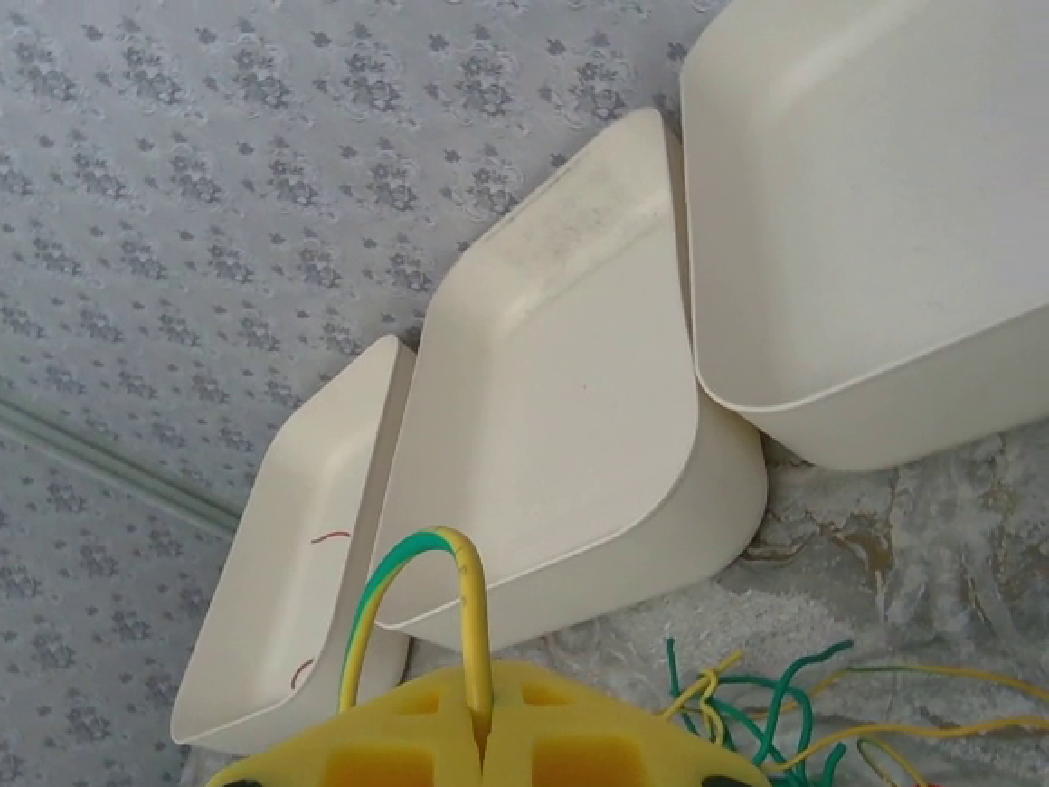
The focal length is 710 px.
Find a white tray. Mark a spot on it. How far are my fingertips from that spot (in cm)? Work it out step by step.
Where the fingertips would meet: at (480, 702), depth ≈ 9.3 cm
White tray: at (292, 583), depth ≈ 74.1 cm
Ahead = object depth - fingertip depth = 74.1 - 9.3 = 64.8 cm
Right of the fingertips ≈ -19.1 cm
Down from the fingertips ≈ 12.0 cm
Straight-line distance = √(ahead² + right² + down²) = √(64.8² + (-19.1)² + 12.0²) = 68.6 cm
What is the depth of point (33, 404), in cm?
84.8
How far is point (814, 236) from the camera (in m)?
0.413
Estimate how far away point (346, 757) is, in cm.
7.1
